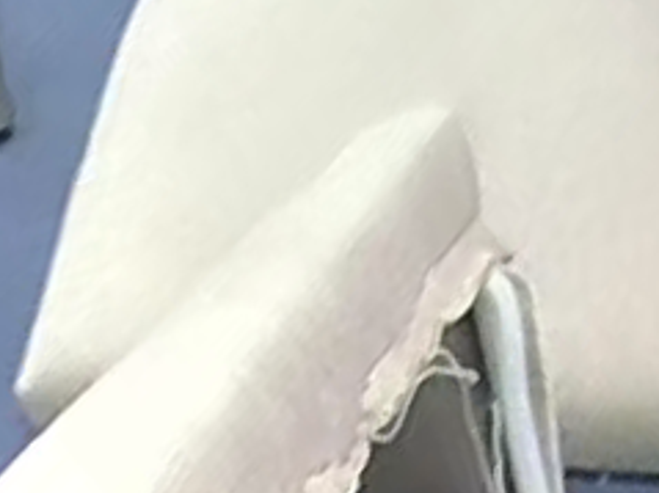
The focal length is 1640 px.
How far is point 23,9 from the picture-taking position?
105.3 centimetres

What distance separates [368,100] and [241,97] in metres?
0.07

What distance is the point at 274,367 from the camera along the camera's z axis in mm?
365

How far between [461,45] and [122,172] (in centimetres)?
19.6

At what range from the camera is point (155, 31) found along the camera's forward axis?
94.8cm

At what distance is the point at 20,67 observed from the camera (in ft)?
3.36

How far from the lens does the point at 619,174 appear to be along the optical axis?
83.7cm

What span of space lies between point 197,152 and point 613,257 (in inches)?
9.04

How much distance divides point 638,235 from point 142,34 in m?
0.32

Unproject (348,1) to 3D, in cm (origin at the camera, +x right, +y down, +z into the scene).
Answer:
(1.1, -13.8, 92.0)

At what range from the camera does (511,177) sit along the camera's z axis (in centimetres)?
83.9

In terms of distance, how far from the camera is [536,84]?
0.86 metres

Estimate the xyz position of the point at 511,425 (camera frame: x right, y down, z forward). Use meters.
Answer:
(0.062, 0.061, 0.559)

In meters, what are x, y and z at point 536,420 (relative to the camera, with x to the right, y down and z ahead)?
(0.071, 0.060, 0.560)

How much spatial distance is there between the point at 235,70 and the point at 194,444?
60.5 cm

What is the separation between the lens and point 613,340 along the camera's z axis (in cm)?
82.7

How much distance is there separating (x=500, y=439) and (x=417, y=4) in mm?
401

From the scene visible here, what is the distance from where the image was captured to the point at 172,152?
888 mm
